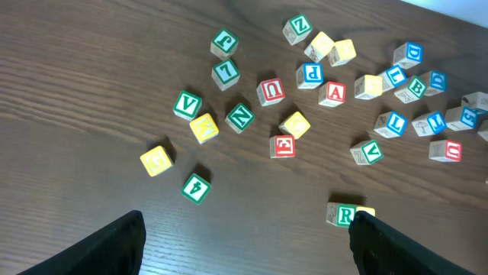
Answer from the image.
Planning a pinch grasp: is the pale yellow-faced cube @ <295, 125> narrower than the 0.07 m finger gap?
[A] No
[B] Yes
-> B
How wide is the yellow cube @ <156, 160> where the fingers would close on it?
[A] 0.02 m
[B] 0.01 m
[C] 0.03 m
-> C
